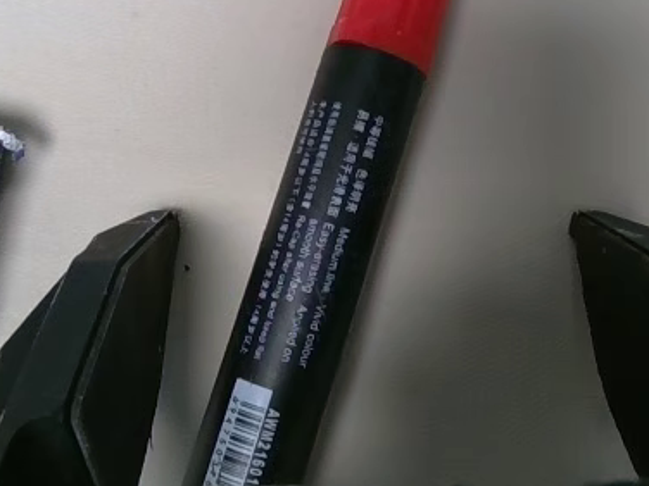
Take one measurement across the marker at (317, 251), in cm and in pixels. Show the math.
Physical size ≈ 1.7 cm
Opposite edges: (264, 234), (366, 267)
Size in the image = sqrt((366 - 264)^2 + (267 - 234)^2) = 107 px
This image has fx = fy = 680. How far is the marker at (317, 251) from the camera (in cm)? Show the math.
Distance from the camera = focal length * physical size / size in the image = 680 * 1.7 / 107 = 10.8 cm
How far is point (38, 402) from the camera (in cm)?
7.6
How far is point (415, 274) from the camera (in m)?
0.12
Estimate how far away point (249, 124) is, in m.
0.12
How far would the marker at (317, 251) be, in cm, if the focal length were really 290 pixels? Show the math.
Distance from the camera = focal length * physical size / size in the image = 290 * 1.7 / 107 = 4.6 cm
